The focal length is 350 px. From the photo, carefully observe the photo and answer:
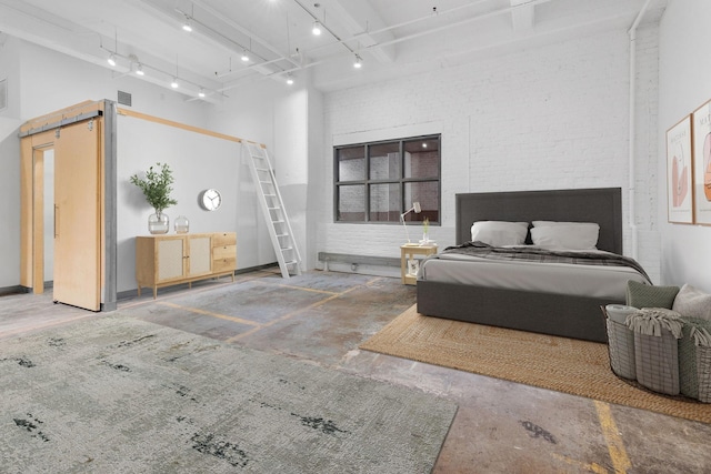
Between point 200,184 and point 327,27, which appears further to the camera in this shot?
point 200,184

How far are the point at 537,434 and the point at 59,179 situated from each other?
5.32m

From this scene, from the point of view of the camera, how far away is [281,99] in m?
6.48

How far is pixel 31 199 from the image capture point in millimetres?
4730

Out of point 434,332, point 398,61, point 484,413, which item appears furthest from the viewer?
point 398,61

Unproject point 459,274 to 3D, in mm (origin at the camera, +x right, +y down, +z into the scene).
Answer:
(1012, 368, 3414)

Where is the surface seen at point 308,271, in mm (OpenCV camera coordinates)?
(-876, 639, 6504)

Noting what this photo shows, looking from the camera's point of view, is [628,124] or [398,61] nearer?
[628,124]

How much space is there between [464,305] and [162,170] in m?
4.34

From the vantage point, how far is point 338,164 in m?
6.64

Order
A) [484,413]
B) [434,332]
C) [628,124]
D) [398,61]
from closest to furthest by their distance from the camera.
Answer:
1. [484,413]
2. [434,332]
3. [628,124]
4. [398,61]

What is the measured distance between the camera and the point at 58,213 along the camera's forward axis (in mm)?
4191

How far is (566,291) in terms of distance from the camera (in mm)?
2971

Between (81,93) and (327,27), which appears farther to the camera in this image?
(81,93)

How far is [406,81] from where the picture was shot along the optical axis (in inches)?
229

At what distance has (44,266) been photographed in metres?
5.07

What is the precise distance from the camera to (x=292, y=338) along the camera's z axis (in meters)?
3.03

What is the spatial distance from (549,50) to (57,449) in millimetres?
6226

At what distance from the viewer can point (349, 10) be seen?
14.0 ft

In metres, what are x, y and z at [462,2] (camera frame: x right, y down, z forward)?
(1.39, -3.03, 4.54)

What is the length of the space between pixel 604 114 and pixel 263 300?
16.3 ft

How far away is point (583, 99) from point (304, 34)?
407 cm

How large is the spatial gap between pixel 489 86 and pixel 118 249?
18.4ft
